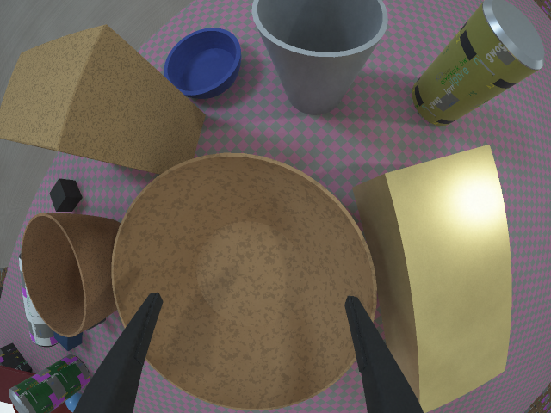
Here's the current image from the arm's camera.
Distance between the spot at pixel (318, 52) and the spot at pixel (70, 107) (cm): 12
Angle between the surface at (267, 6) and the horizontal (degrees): 84
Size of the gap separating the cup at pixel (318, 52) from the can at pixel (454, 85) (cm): 6
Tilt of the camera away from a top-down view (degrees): 6
